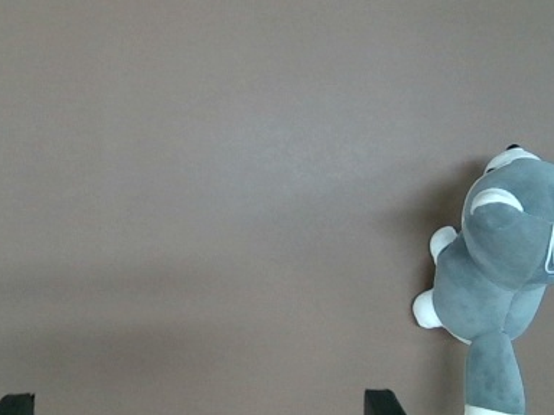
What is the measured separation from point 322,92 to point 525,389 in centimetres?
39.9

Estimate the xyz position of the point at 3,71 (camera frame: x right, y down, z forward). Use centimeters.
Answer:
(-29.6, -14.8, 58.0)

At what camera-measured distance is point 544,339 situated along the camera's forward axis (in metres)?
0.641

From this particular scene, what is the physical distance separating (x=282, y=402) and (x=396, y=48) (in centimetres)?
40.9

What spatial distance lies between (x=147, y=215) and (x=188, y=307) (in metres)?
0.109

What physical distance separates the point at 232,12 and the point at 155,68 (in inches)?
4.13

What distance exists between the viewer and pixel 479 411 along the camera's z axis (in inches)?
20.58

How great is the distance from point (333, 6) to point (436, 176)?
219 mm

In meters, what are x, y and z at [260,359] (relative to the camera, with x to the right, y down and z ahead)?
(-0.019, 0.166, 0.612)

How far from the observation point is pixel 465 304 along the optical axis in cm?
55.3

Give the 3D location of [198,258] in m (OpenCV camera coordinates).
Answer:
(-0.086, 0.055, 0.604)

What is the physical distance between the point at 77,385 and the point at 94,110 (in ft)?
0.982

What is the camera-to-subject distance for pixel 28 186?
0.584 meters

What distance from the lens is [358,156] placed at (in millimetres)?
619

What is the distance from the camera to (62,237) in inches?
23.17

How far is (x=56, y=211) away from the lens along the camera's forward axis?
1.927 ft

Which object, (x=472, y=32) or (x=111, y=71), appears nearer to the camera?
(x=111, y=71)

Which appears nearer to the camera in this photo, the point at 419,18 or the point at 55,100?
the point at 55,100

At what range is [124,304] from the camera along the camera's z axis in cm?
59.6

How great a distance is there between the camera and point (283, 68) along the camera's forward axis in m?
0.610
